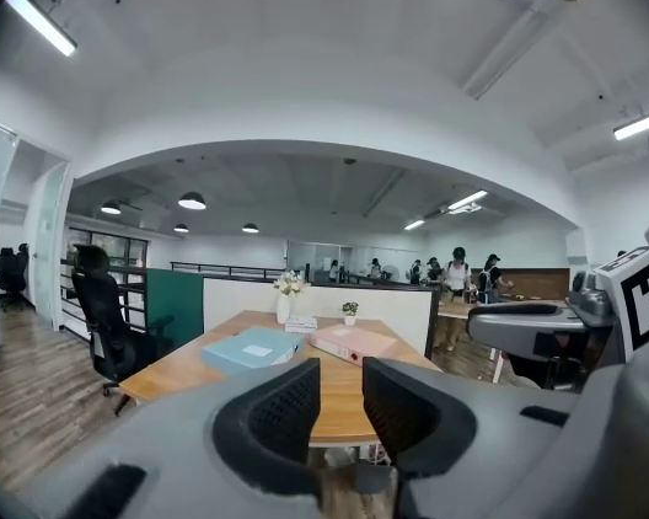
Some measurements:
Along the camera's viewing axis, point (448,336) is 2.36 m out.
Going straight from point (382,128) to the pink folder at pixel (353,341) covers 1.73 m.
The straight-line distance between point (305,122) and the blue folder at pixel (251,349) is 1.71 m.
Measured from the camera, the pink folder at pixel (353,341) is 0.71 m away.
